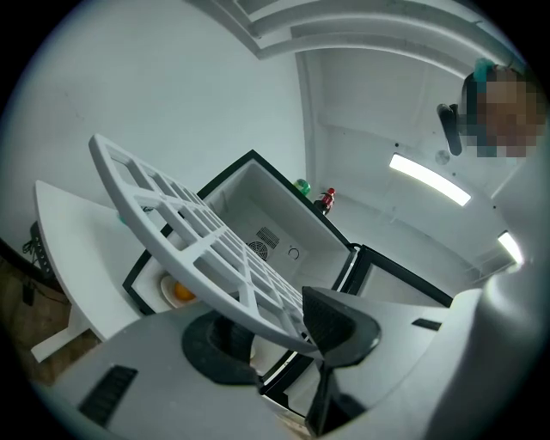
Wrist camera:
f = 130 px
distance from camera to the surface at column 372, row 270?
About 0.27 m from the camera.
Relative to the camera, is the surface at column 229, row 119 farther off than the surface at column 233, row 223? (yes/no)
yes
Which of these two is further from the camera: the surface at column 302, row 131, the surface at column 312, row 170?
The surface at column 312, row 170 is further away.
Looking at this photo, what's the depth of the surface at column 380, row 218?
About 2.38 m from the camera.
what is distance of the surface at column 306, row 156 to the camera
2.01 m or so.
